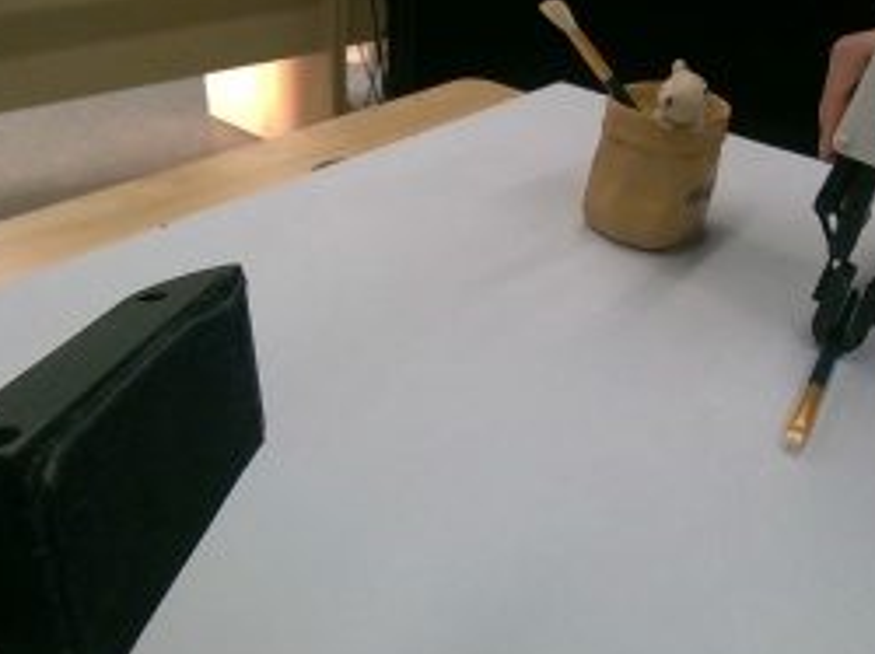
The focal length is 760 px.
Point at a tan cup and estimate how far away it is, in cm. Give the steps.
Location: (656, 166)
Endpoints: (597, 153), (717, 181)
Size in pixels = √((717 - 597)² + (181 - 153)²) = 123 px
True size ≈ 7.2 cm
Distance = focal length × true size / size in pixels = 760 × 7.2 / 123 = 44.5 cm
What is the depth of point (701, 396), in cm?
33.7
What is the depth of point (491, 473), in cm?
28.4
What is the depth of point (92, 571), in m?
0.063
